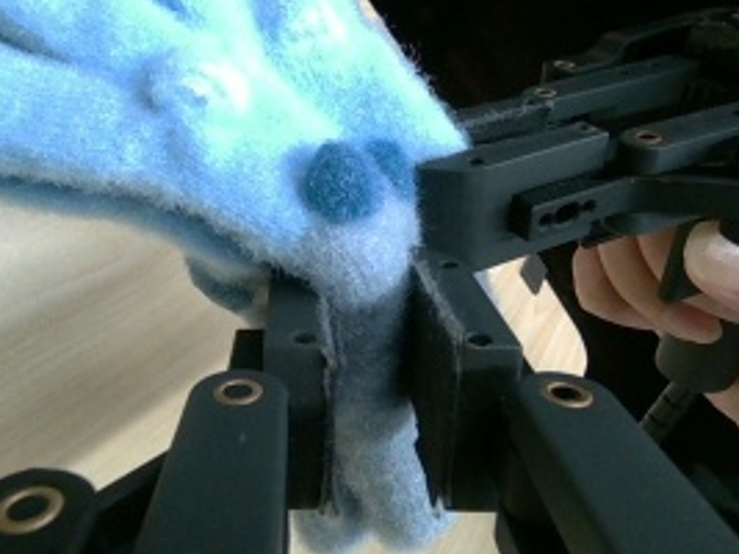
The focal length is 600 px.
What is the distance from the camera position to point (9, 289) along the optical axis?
6.82 inches

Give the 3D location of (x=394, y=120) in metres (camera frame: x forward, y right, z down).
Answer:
(0.098, 0.004, -0.025)

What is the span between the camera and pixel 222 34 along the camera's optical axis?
0.272 ft

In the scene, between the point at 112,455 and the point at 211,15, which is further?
the point at 112,455

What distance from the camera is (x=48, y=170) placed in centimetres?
7.2

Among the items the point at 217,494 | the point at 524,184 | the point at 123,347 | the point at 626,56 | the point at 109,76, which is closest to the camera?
the point at 217,494

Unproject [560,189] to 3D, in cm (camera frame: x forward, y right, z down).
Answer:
(10.8, 3.3, -1.5)

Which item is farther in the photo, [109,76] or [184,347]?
[184,347]

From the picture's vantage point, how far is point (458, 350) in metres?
0.071

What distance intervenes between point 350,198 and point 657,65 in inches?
4.54

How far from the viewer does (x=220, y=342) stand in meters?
0.226

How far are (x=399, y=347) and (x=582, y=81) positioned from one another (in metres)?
0.099

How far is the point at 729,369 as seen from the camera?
19.3 cm

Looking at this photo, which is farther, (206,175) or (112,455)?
(112,455)

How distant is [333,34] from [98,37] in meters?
0.034

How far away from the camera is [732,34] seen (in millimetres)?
159

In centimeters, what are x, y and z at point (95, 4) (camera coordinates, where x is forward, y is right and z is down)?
(7.4, -3.6, -3.5)

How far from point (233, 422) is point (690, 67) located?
153mm

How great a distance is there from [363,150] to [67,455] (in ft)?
0.442

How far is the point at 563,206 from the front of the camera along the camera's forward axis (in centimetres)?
11.1

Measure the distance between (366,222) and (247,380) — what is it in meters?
0.033

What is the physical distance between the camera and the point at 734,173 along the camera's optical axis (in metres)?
0.121

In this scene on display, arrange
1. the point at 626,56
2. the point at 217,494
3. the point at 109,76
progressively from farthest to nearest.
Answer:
the point at 626,56 > the point at 109,76 > the point at 217,494
